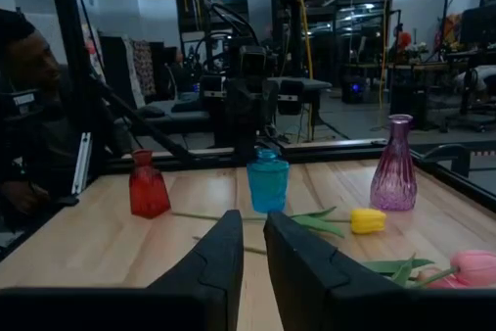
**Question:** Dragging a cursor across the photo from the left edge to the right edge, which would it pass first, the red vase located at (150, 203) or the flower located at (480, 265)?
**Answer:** the red vase

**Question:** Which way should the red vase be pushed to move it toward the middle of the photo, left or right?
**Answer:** right

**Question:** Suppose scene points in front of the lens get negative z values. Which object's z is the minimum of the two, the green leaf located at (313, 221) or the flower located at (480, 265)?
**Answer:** the green leaf

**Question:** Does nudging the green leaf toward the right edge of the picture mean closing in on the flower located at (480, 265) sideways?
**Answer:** yes

